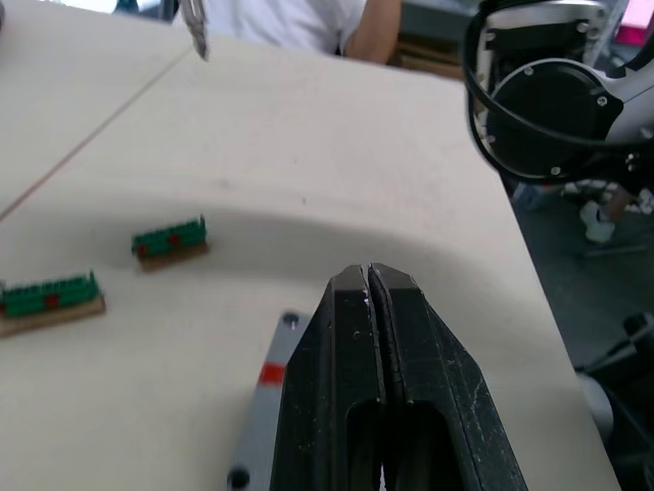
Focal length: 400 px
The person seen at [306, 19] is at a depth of 87.9 cm.
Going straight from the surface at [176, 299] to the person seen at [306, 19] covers 82.8 cm.
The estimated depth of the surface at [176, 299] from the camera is 24.1 cm.
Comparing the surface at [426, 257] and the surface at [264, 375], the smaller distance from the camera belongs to the surface at [264, 375].
